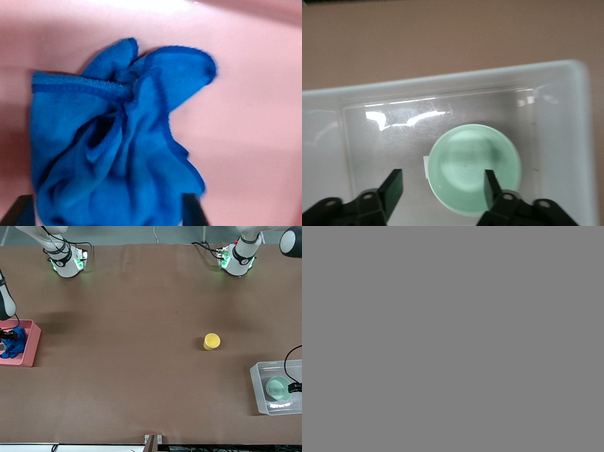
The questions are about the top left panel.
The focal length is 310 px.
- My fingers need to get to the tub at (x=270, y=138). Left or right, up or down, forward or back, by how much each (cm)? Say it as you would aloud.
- Right thirteen centimetres, up one centimetre and forward nine centimetres.
